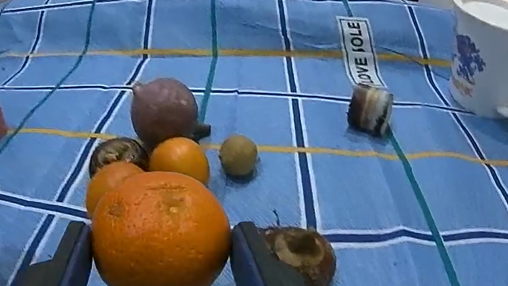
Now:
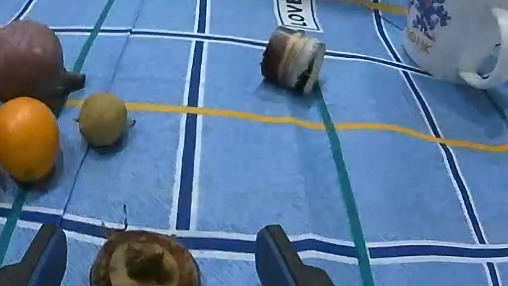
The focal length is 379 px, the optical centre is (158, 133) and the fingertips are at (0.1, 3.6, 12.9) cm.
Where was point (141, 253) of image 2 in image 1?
[296, 237]
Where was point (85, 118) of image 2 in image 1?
[226, 154]
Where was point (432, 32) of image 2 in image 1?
[472, 77]
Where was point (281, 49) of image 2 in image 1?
[362, 101]
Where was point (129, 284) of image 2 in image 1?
[292, 257]
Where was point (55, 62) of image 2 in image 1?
[194, 112]
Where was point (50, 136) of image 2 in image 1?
[205, 166]
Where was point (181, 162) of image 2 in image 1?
[301, 184]
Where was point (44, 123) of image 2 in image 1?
[200, 156]
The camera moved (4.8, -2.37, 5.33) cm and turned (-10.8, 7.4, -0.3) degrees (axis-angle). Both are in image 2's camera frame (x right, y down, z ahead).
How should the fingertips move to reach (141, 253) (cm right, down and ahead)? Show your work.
In image 1: (296, 237)
Lens distortion: too large to triangulate
Depth by eye: about 11.8 cm
Right of the camera: about -0.6 cm
Down from the camera: about 3.9 cm
Offset = (right, down, depth) - fingertips = (-0.6, 3.9, 11.8) - (0.1, 3.6, 12.9) = (-0.7, 0.3, -1.1) cm
Would closing now pinch that exact spot? yes
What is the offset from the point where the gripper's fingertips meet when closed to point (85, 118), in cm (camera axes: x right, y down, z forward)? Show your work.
In image 1: (226, 154)
Lens distortion: small
Without the rotation = (226, 154) rotated by (10.8, -7.4, 0.3) degrees = (177, 83)
Disparity in x = 177 - 85 = 92 px
Pixels from centre = 177 - 158 = 19 px
Depth = (focal length * move right - pixels from centre * move ahead) / disparity = (379 * 4.8 - 19 * 5.33) / 92 = (1819.2 - 101.27) / 92 = 1717.93 / 92 = 18.7 cm
Right of the camera = (x - centre x) * depth / focal length = (85 - 158) * 18.7 / 379 = -3.6 cm
Down from the camera = (y - centre y) * depth / focal length = (118 - 133) * 18.7 / 379 = -0.7 cm
Offset = (right, down, depth) - fingertips = (-3.6, -0.7, 18.7) - (0.1, 3.6, 12.9) = (-3.7, -4.3, 5.8) cm
Would closing now pinch that exact spot? no
